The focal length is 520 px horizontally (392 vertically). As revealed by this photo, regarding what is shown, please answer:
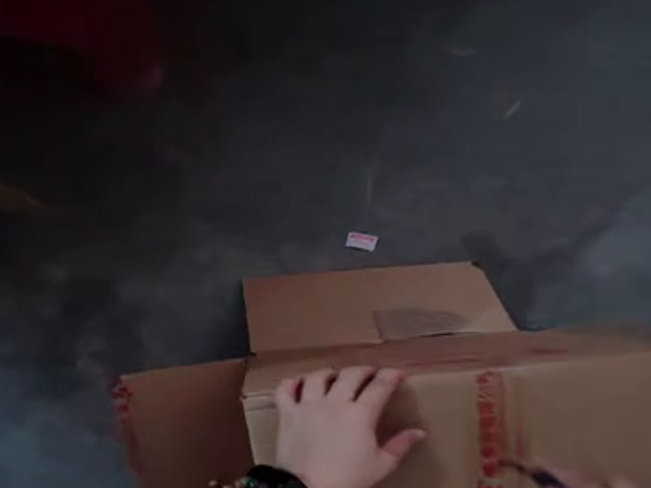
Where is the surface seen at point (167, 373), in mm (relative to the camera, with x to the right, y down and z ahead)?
(-196, 203, 612)

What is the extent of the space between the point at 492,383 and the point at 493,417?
0.116 feet

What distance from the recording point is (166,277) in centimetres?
79.4

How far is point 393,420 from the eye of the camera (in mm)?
352

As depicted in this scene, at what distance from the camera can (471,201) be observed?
2.927 ft

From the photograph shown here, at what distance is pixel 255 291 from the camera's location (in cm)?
78.1

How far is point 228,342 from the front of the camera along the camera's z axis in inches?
30.53

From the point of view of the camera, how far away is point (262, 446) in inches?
13.76

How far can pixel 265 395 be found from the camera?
1.189 ft

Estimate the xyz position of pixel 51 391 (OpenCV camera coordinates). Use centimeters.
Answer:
(-40.8, 27.7, 70.7)

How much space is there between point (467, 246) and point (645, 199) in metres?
0.302

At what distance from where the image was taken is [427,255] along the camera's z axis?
85.0 centimetres

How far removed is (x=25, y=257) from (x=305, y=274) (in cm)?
41.5

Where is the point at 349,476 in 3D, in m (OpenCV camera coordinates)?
(0.018, 0.190, 0.297)

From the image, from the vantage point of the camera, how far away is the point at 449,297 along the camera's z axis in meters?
0.758
